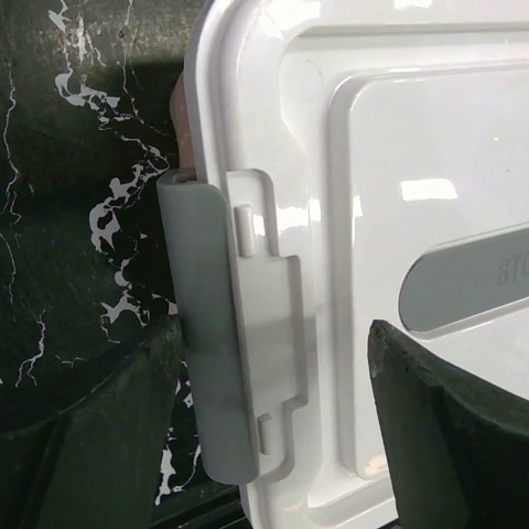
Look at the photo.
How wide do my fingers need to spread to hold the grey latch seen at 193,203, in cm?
Somewhere near 1.6cm.
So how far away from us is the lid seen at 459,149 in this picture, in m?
The depth is 0.163m.
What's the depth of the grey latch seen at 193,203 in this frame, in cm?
It's roughly 12.7cm from the lens.
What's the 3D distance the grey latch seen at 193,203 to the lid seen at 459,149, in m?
The distance is about 0.094m.
